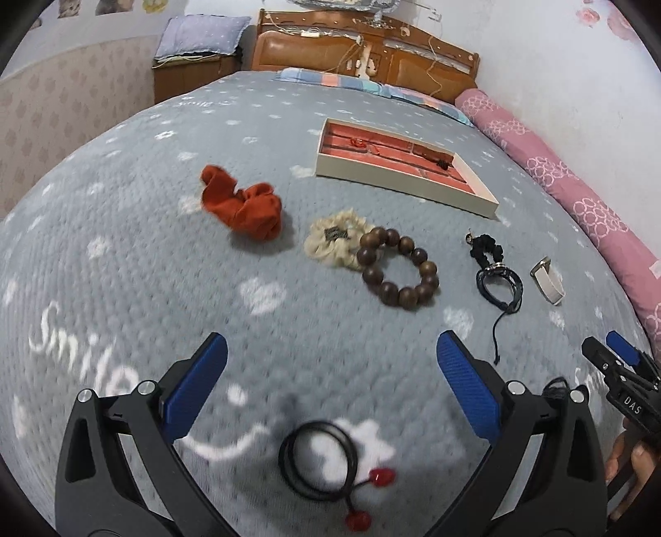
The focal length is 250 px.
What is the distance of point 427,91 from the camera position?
1516 millimetres

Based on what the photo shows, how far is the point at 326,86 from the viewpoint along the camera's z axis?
1196 mm

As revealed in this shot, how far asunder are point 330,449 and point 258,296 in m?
0.132

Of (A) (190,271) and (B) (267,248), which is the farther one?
(B) (267,248)

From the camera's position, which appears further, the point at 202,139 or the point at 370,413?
the point at 202,139

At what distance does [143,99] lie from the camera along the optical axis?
1.194 m

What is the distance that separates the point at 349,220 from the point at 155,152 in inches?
15.09

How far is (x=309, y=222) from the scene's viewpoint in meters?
0.291

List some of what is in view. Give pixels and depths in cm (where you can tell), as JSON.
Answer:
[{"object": "white-strapped watch", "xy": [548, 281], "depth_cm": 27.4}, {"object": "cream scrunchie", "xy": [335, 244], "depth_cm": 24.9}, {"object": "rust scrunchie", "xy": [244, 207], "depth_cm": 21.6}, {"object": "black cord bracelet", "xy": [500, 285]}, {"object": "cream tray", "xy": [397, 182], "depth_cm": 37.4}, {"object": "brown bead bracelet", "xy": [399, 269]}]

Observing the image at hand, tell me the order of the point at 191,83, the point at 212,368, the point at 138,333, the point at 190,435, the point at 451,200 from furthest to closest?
the point at 191,83 > the point at 451,200 > the point at 138,333 > the point at 190,435 > the point at 212,368

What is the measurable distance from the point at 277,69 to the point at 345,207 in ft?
5.876

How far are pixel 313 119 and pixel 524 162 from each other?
1.014 meters

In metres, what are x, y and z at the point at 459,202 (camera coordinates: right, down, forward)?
(0.220, -0.104, 0.389)

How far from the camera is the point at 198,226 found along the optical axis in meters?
0.247

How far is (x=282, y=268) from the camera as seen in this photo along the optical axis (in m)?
0.234

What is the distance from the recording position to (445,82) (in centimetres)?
146.0

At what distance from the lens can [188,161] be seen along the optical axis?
0.342 metres

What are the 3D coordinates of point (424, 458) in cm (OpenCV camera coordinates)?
(6.4, 13.4, 12.9)
